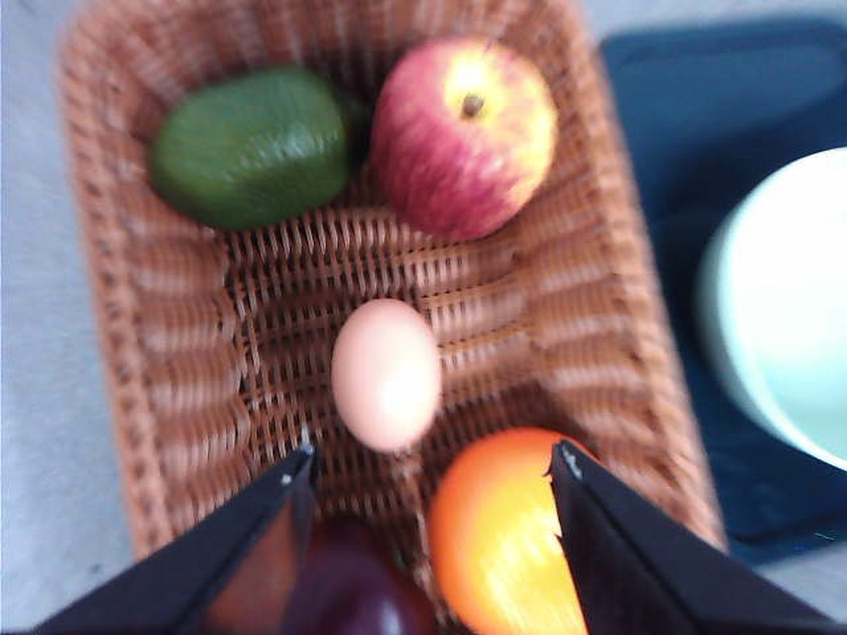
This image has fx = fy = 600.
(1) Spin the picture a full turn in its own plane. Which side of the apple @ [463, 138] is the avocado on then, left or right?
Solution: left
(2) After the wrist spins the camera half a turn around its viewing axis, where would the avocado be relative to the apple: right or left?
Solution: right
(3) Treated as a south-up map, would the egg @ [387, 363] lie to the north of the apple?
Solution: yes
